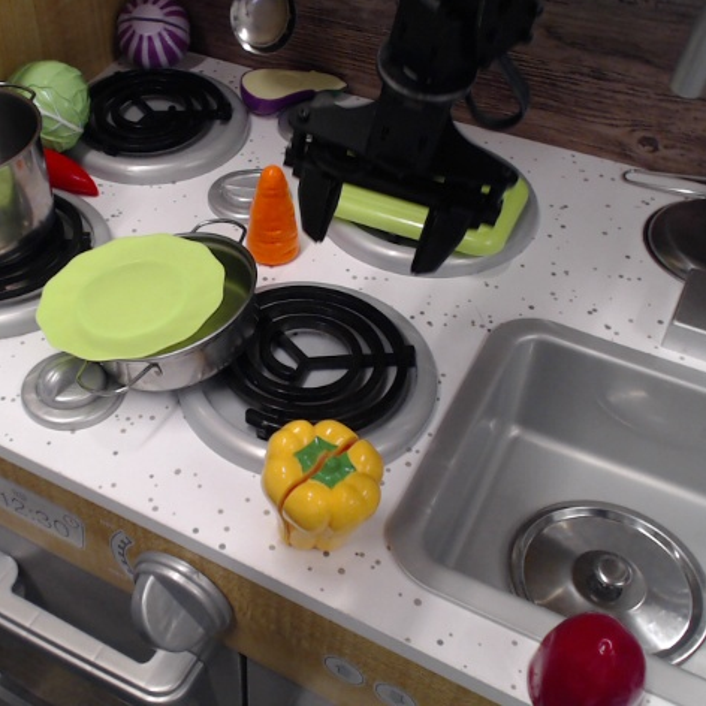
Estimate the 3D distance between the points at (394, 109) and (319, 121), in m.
0.039
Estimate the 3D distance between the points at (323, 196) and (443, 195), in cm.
5.4
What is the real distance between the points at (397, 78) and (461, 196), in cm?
7.2
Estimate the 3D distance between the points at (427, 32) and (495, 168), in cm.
7.8
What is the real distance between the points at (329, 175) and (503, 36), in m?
0.100
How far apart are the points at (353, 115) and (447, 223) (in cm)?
6.4
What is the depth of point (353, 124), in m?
0.400
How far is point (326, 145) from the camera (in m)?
0.409
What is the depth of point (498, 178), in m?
0.390
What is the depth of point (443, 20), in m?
0.331
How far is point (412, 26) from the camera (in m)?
0.344
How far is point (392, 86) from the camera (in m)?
0.356
